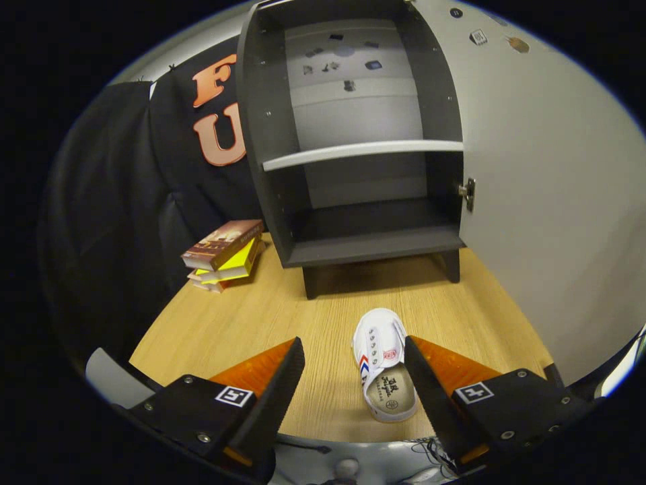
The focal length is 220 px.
Operator: What's the z-distance of the surface at (297, 185) from the camera? Measure in mm. A rough figure will do.
Robot: 508 millimetres
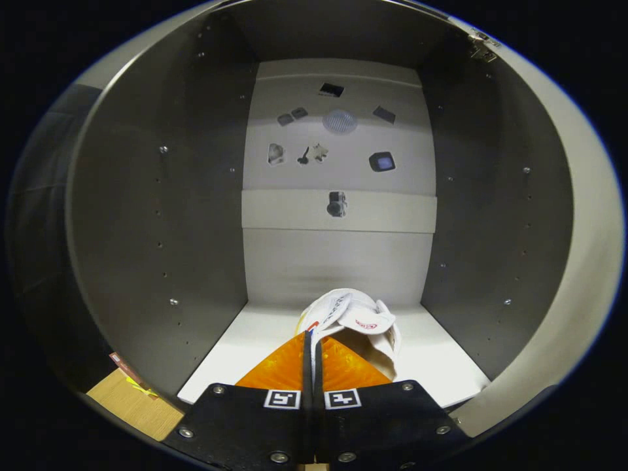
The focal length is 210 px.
Operator: What's the z-distance of the surface at (314, 139) from the camera? Measure in mm. A rough figure will do.
Robot: 332 millimetres
